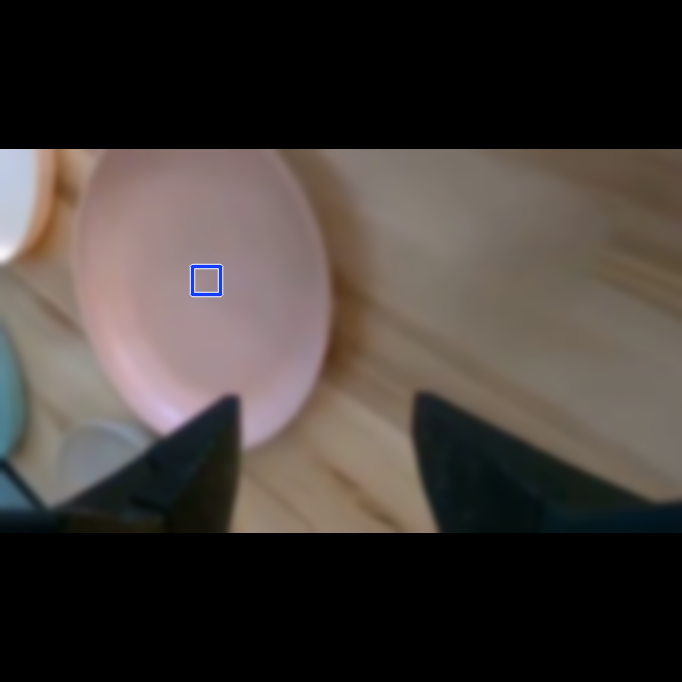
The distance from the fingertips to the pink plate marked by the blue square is 0.193 metres.
